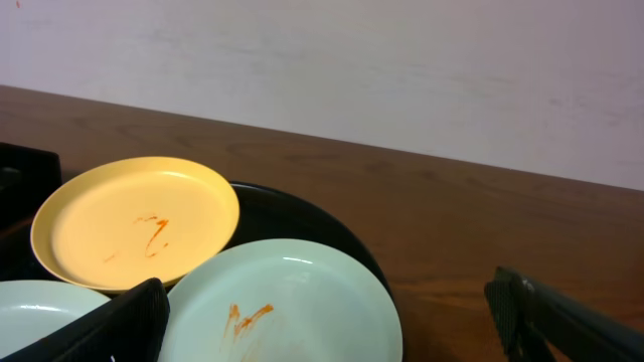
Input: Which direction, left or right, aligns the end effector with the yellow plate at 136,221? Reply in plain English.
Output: I'm going with left.
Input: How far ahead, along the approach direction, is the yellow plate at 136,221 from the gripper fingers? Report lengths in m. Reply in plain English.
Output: Close to 0.211 m.
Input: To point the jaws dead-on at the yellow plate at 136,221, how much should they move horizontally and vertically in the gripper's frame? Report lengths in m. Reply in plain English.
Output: The gripper should go 0.189 m to the left and 0.106 m down.
